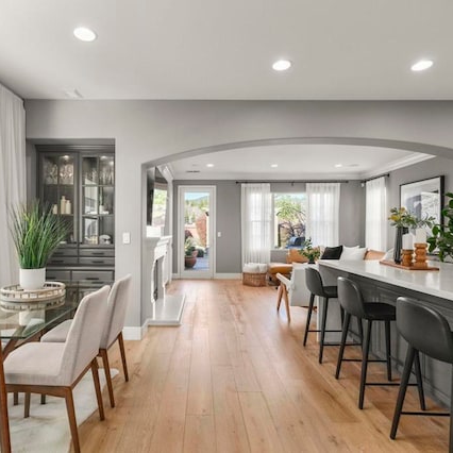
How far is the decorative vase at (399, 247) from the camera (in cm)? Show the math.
Edge pixels: (401, 226), (398, 264)
Physical size ≈ 35.9 cm
Apparent size = √((401 - 398)² + (264 - 226)²) = 38 px
Focal length ≈ 350 px
Distance from the camera = focal length × physical size / apparent size = 350 × 35.9 / 38 = 330.7 cm
